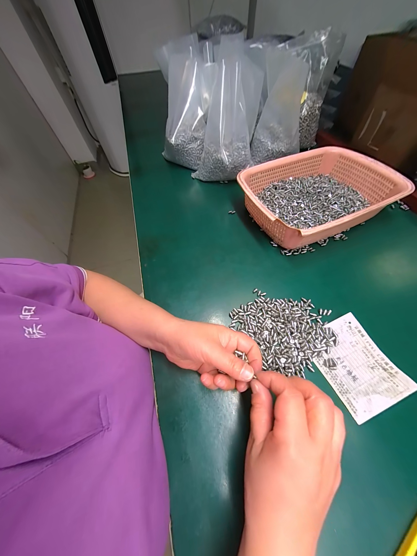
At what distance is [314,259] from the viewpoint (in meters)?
0.36

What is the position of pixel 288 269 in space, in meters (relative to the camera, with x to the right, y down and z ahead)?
(0.153, -0.016, 0.350)

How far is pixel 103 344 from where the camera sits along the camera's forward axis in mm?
220

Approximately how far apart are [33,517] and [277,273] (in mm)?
369

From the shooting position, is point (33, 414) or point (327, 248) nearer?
point (33, 414)

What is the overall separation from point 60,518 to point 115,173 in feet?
8.49

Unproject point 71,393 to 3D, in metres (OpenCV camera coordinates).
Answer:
(-0.123, 0.103, 0.164)

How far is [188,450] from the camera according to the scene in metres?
0.21

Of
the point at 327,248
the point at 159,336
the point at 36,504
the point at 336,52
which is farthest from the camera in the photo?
the point at 336,52

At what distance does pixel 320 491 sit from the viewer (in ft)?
0.43

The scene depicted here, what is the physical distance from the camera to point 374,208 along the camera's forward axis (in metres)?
0.31

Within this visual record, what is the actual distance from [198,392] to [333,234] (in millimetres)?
376

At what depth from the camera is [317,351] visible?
0.857ft

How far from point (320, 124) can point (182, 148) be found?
468mm

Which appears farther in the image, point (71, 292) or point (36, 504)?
point (71, 292)

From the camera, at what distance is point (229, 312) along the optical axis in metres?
0.30

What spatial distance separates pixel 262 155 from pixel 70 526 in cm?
65.8

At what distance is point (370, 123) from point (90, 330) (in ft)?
2.57

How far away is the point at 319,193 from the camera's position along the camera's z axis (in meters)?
0.41

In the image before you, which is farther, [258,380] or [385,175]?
[385,175]

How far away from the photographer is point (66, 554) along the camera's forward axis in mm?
120

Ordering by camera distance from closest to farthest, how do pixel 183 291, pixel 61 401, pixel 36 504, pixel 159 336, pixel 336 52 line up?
pixel 36 504 < pixel 61 401 < pixel 159 336 < pixel 183 291 < pixel 336 52

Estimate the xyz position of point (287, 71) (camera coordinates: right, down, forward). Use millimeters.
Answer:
(151, -394, 349)
